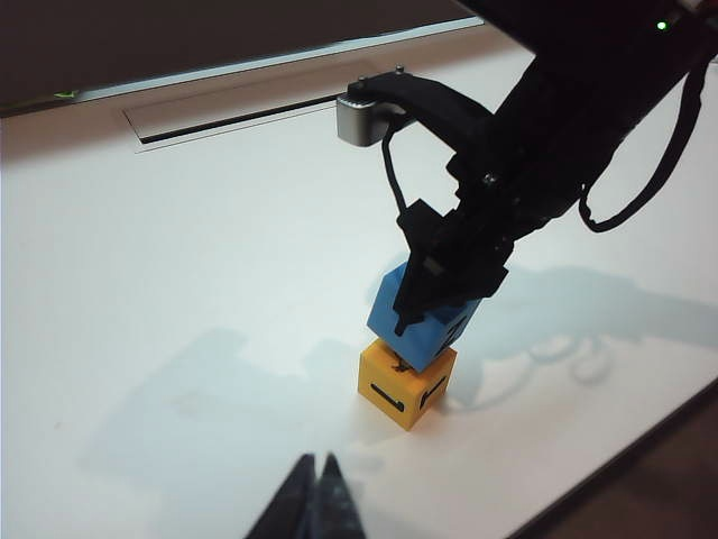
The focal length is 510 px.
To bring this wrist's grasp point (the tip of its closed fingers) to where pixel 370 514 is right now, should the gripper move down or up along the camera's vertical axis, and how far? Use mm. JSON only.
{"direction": "down", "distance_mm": 121}

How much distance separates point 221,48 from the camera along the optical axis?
28.30 inches

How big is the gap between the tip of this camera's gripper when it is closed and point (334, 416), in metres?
0.296

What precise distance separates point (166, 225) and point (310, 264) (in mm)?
156

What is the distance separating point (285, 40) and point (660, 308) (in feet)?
2.021

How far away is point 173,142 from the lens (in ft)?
2.051

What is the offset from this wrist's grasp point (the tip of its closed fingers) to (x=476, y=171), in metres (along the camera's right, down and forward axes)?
(0.062, -0.087, 0.157)

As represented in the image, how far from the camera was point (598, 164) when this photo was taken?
24.2cm

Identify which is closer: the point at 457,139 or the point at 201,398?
the point at 457,139

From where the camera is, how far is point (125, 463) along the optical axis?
347mm

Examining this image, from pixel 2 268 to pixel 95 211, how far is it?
100mm

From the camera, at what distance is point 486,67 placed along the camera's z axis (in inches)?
33.30

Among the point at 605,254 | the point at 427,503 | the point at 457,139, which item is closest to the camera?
the point at 457,139

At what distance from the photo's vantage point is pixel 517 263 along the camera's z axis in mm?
513

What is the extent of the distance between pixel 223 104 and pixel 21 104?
0.245 meters

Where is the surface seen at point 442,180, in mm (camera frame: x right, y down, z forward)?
(88, -108, 608)

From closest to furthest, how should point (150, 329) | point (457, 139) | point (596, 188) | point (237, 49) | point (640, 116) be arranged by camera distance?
1. point (640, 116)
2. point (457, 139)
3. point (150, 329)
4. point (596, 188)
5. point (237, 49)

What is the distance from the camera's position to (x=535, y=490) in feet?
1.154

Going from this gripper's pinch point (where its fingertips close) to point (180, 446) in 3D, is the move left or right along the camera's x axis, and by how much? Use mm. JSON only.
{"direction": "left", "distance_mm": 122}

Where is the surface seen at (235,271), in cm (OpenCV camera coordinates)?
(-12.6, 0.0, 48.0)

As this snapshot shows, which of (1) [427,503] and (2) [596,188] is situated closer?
(1) [427,503]

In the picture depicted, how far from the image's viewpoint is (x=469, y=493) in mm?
347

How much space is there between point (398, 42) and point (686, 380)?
27.98 inches

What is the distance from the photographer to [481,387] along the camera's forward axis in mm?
407

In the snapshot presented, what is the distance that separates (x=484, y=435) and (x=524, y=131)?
0.232 meters

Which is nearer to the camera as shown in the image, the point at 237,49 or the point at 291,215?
the point at 291,215

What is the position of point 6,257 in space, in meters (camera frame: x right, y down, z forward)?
(-0.335, -0.012, 0.472)
